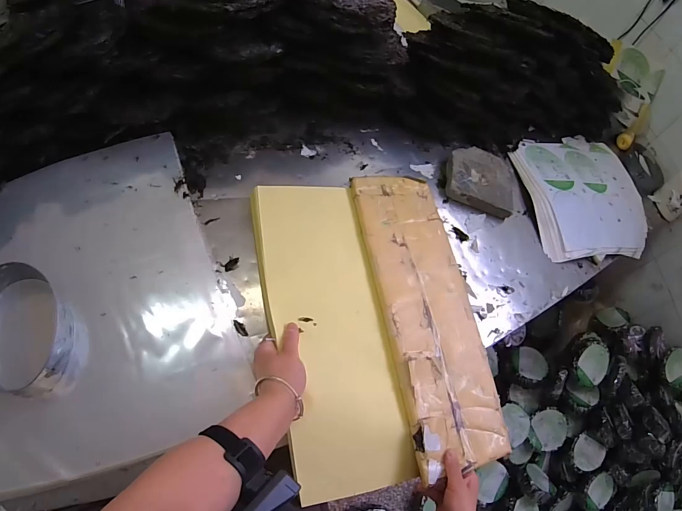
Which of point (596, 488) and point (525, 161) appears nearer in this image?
point (525, 161)

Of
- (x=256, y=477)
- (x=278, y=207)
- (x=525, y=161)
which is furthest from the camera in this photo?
(x=525, y=161)

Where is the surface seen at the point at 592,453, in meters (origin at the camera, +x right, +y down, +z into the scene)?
(0.994, 0.798, 1.125)

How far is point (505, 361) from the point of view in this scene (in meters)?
1.314

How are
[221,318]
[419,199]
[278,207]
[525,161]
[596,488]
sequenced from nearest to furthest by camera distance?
[221,318] → [278,207] → [419,199] → [525,161] → [596,488]

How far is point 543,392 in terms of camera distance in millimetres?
1255

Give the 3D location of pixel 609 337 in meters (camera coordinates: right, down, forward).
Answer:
(1.185, 0.372, 1.366)

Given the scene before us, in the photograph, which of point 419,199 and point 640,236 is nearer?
point 419,199

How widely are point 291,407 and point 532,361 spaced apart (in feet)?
3.972

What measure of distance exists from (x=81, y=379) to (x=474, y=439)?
56.9 cm

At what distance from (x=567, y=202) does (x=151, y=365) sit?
924mm

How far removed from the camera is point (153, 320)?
1.554 feet

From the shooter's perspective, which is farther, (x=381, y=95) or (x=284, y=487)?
(x=381, y=95)

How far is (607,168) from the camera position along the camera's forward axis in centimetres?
98.1

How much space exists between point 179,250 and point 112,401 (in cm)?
24.4

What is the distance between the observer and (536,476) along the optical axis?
1100 mm

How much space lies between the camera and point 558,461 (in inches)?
47.09

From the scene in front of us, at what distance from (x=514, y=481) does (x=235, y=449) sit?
1255 mm

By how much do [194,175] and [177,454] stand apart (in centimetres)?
44.8

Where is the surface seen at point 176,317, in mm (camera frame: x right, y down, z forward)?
(-225, 86, 487)

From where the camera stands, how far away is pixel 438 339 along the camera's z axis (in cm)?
55.7

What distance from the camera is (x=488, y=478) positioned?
111.6 centimetres

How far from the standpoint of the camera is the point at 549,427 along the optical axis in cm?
120.2
